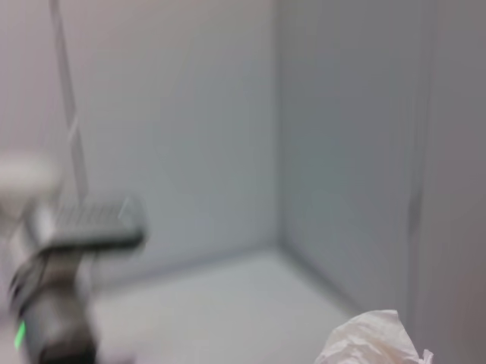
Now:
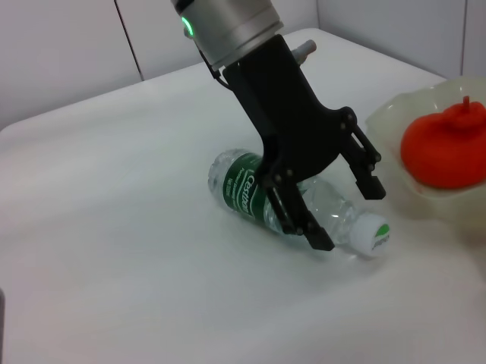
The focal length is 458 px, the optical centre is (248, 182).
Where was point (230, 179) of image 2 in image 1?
out of view
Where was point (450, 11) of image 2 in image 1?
[398, 284]
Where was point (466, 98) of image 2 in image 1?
out of view
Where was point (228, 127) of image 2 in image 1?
out of view
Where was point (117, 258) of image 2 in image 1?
out of view
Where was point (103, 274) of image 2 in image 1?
out of view
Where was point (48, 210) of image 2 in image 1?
out of view
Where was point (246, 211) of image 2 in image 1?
out of view
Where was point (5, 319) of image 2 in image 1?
out of view
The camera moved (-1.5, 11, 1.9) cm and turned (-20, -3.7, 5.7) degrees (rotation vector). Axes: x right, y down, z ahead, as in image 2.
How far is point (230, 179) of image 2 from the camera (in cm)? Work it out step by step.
In image 1: out of view, so can't triangulate
Depth by eye: about 42.6 cm
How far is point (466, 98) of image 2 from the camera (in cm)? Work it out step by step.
In image 1: out of view, so can't triangulate
Depth by eye: about 39.7 cm
